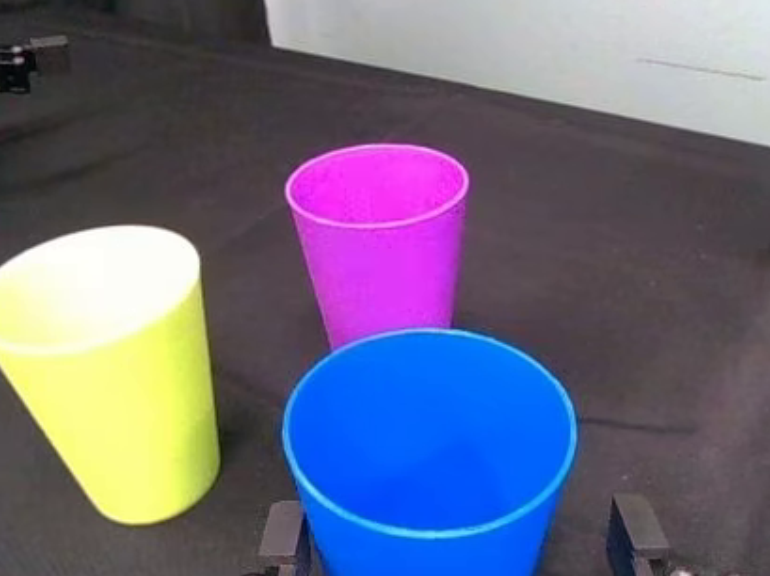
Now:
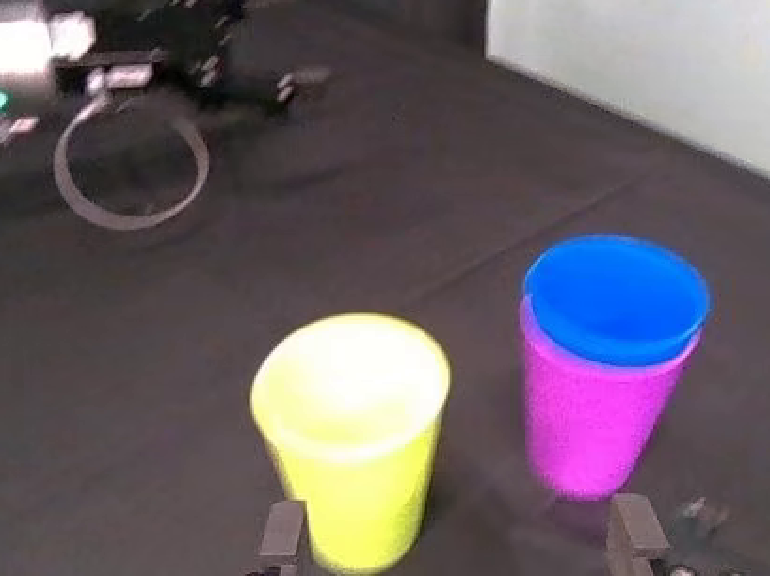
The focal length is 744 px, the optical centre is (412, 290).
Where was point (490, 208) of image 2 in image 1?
[277, 166]
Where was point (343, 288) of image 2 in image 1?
hidden
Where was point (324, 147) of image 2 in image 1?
[95, 141]
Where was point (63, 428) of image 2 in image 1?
out of view
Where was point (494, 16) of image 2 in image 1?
[278, 28]
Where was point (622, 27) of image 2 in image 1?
[400, 16]
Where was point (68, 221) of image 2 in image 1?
out of view
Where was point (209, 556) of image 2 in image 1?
out of view
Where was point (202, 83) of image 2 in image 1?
out of view
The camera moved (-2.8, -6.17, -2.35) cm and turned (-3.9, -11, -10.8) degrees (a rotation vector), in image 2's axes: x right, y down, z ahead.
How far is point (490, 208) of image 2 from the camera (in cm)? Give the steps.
In image 1: (277, 166)
Lens distortion: small
Corrected for the turn = (277, 166) rotated by (3.9, 11, 10.8) degrees = (450, 106)
Disparity in y = 106 - 208 = -102 px
Pixels from centre = 106 - 290 = -184 px
Depth = (focal length * move down - pixels from centre * move ahead) / disparity = (744 * (-6.17) - (-184) * (-2.35)) / (-102) = (-4590.48 - 432.4) / (-102) = -5022.88 / (-102) = 49.2 cm
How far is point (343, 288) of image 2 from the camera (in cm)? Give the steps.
In image 1: hidden, so can't triangulate
Depth ~ 42.1 cm
